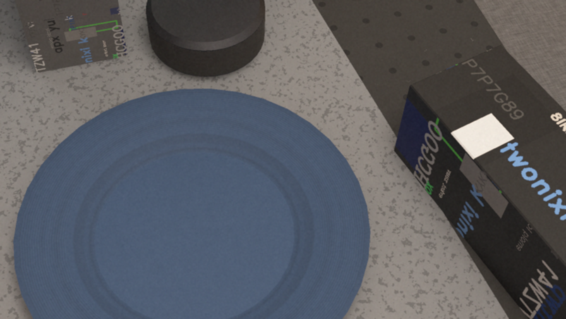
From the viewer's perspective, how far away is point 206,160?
0.543 m

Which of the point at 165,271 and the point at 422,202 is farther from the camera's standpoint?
the point at 422,202

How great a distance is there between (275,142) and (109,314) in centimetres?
15.6

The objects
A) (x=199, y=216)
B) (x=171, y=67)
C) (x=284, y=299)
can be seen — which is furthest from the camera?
(x=171, y=67)

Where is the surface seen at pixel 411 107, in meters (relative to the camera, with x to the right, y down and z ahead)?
(0.080, -0.032, 0.511)

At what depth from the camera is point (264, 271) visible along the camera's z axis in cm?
49.7

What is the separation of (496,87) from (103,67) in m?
0.275

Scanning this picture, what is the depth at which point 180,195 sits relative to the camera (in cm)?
52.6

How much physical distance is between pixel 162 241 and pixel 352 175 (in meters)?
0.127

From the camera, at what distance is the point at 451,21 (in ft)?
2.074

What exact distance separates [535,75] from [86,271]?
3.709 ft

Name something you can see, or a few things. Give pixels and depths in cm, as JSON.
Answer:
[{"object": "plate", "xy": [192, 216], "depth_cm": 51.8}, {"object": "can", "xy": [206, 34], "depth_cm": 56.7}]

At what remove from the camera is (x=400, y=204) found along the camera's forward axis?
533 mm

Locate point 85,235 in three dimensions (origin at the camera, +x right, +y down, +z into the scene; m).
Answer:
(-0.121, 0.047, 0.505)

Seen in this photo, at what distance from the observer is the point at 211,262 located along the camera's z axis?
499 millimetres

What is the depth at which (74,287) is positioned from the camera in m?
0.480

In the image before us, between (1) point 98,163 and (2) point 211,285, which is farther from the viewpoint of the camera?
(1) point 98,163

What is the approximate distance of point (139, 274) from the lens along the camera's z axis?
0.493m
